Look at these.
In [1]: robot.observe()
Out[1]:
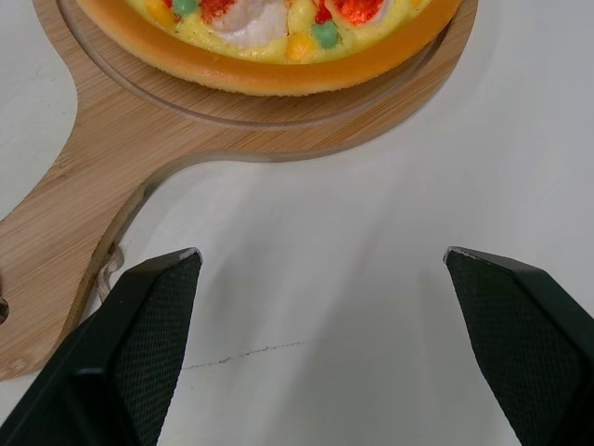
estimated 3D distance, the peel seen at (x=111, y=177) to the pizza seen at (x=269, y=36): 8 centimeters
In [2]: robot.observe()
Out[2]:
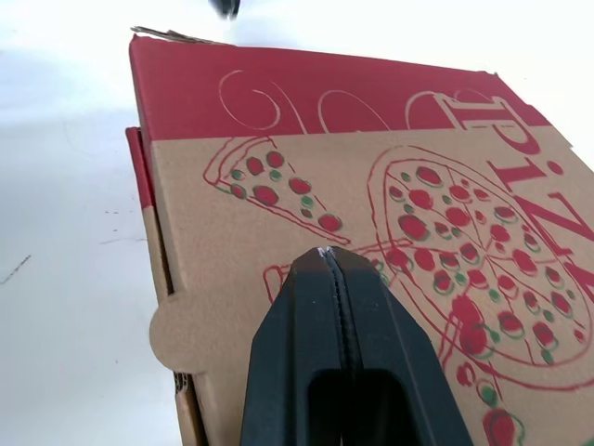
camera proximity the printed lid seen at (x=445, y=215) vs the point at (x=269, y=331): the point at (x=269, y=331)
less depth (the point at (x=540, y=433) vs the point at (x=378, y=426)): the point at (x=378, y=426)
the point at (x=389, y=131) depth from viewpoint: 15 centimeters
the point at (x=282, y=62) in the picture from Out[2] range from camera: 16 centimeters
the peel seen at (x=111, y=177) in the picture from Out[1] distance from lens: 13 centimeters
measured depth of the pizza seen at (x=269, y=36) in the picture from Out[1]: 13 centimeters
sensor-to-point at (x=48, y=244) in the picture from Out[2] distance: 18 centimeters
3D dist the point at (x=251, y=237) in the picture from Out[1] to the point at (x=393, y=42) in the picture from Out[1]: 9 centimeters
